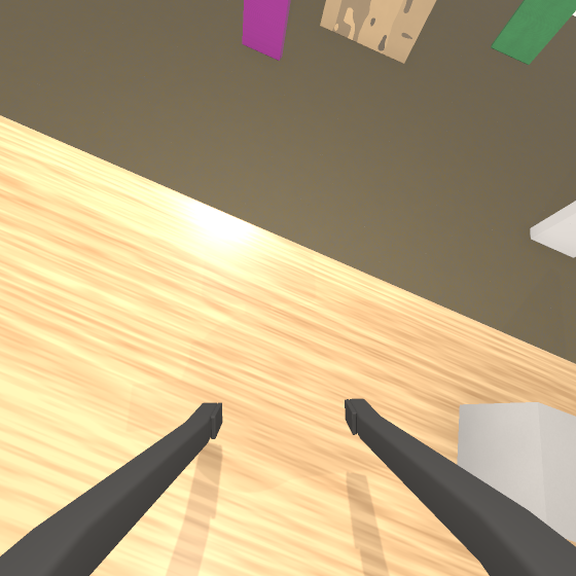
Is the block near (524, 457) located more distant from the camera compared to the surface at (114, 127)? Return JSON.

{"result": false}

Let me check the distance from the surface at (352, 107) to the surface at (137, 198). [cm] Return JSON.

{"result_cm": 165.0}

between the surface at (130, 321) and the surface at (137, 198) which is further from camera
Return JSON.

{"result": "surface at (137, 198)"}

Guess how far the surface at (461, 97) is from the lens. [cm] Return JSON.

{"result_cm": 175.9}

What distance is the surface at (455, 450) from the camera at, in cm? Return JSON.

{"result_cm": 16.6}

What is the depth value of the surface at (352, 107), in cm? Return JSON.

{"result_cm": 150.8}

